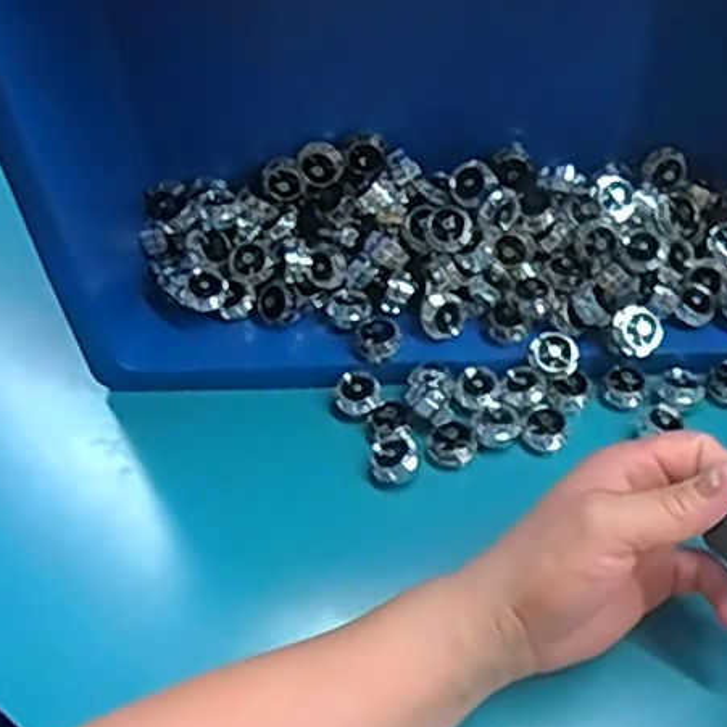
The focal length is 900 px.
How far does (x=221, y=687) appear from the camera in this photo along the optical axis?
1.150 ft

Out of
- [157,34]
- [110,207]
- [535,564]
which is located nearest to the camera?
[535,564]

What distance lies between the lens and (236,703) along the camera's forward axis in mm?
342

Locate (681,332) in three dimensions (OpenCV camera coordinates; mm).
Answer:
(177, -17, 482)

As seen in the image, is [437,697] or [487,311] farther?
[487,311]

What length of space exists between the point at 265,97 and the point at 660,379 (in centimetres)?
27.6

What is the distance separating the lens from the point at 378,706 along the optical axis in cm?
33.8

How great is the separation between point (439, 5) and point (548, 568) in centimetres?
32.5

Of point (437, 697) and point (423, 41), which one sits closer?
point (437, 697)

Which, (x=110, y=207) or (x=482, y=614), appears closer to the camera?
(x=482, y=614)

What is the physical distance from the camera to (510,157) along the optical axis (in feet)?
1.65

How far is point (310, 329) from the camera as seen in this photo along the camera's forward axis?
0.53m

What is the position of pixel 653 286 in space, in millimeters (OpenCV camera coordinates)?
(162, -43, 483)

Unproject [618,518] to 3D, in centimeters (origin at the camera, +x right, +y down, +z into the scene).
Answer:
(9.6, 5.8, 33.0)

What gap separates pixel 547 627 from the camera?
34.3 cm

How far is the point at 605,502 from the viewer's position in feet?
1.09

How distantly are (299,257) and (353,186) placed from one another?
2.00 inches

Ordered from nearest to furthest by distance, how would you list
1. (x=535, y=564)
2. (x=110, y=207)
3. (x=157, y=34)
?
(x=535, y=564) → (x=157, y=34) → (x=110, y=207)

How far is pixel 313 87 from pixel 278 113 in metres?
0.03

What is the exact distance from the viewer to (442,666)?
1.118 ft

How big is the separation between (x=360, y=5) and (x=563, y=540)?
1.048ft

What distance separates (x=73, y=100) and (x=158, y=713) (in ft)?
1.01

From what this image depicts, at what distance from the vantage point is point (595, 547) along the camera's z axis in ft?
1.08
